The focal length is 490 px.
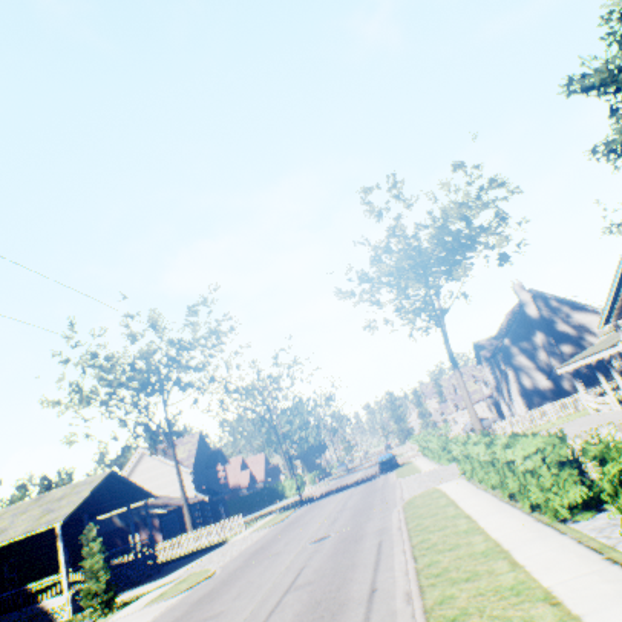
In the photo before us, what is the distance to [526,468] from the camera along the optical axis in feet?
37.8

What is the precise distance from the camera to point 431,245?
1716 inches

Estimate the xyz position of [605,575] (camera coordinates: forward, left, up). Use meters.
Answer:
(7.64, -4.38, -3.87)

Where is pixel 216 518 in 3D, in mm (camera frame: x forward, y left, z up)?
(62144, 11404, -24843)

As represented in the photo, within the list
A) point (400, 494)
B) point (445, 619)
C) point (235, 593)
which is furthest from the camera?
point (400, 494)

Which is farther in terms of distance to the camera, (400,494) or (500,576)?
(400,494)

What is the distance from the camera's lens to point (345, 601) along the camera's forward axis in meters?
11.6

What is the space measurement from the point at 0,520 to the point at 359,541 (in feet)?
79.7

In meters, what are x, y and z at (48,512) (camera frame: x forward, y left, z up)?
(28.74, 14.74, -11.15)

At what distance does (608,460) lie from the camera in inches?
276

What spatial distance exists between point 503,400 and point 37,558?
1751 inches

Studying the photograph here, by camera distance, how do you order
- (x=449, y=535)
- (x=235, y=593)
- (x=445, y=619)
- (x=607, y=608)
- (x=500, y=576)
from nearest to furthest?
(x=607, y=608) → (x=445, y=619) → (x=500, y=576) → (x=449, y=535) → (x=235, y=593)

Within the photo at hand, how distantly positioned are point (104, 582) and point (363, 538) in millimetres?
12853

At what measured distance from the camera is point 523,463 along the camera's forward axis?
1215 cm

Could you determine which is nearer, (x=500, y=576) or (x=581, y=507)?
(x=500, y=576)

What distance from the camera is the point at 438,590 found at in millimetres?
9636

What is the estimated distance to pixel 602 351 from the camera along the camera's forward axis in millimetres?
27531

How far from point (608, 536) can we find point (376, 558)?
22.9 ft

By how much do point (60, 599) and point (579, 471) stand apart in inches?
1037

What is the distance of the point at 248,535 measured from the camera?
3479 cm

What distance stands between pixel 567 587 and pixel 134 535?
3221 cm

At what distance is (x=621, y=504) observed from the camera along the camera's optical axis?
7.66 meters
